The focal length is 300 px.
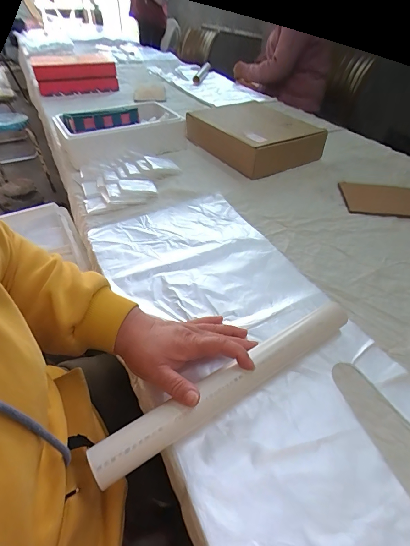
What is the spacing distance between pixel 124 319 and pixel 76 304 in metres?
0.057

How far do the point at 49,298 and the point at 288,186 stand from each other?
613mm

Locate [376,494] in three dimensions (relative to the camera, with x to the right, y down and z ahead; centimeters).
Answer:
(16.7, 21.7, 29.5)

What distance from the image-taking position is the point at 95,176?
72.0cm

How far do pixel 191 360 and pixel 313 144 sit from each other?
668 mm

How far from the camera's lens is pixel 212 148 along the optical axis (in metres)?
0.846

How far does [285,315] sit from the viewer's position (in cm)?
45.4

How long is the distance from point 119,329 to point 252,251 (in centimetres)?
29.3

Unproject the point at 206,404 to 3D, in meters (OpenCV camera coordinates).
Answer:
(0.001, 0.142, 0.326)

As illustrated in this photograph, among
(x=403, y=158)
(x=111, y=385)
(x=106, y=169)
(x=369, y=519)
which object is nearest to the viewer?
(x=369, y=519)

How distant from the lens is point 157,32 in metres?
2.052

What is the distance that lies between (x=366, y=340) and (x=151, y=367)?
299 millimetres

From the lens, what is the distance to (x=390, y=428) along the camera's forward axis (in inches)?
13.51

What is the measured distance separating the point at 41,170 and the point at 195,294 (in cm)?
164.5

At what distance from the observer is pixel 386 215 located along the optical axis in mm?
638

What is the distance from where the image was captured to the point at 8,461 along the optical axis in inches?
7.59

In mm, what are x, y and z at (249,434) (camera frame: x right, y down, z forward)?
(50, 179, 334)

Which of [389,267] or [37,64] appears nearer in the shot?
[389,267]

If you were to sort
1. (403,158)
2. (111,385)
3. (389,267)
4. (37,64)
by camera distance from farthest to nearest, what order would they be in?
(37,64) → (403,158) → (389,267) → (111,385)

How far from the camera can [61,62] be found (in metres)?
1.310

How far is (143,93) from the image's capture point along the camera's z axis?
1298mm

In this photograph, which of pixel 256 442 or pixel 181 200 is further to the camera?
pixel 181 200
